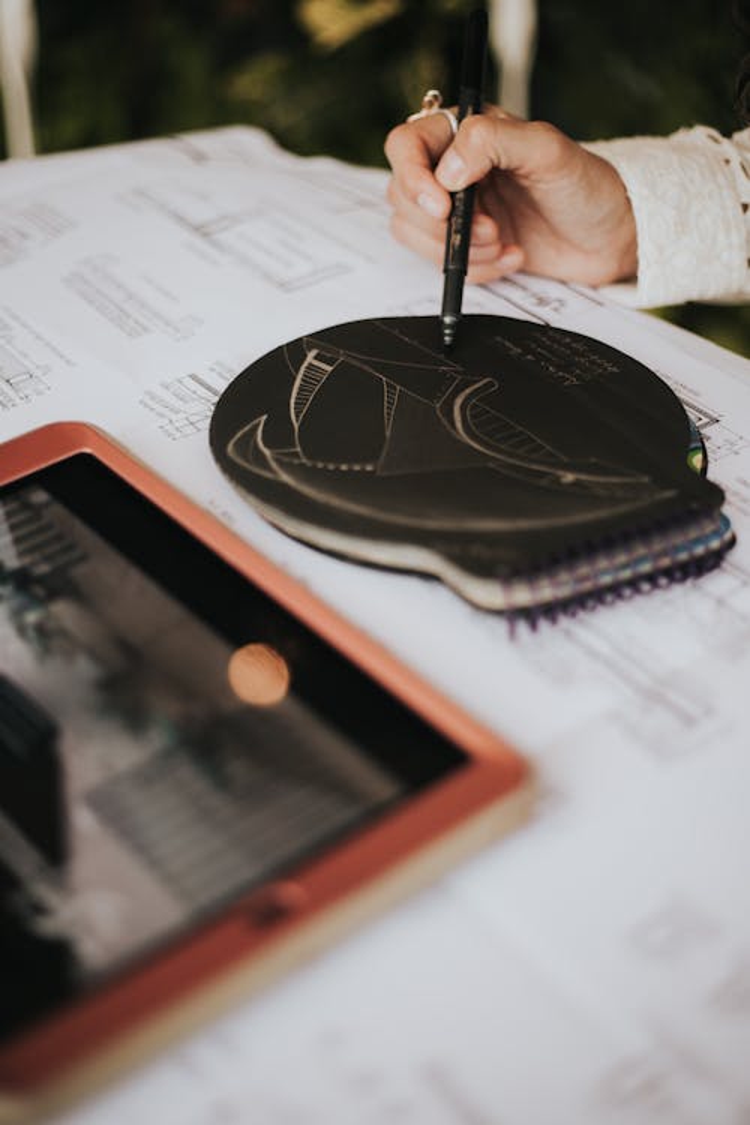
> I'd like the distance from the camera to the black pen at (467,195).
I'd estimate 62.1 centimeters.
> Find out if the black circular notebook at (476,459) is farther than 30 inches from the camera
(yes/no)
no
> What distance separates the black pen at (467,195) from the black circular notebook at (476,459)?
About 15.2 centimeters.
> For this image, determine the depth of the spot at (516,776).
About 42.5 centimeters from the camera.
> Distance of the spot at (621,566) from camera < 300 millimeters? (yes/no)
no
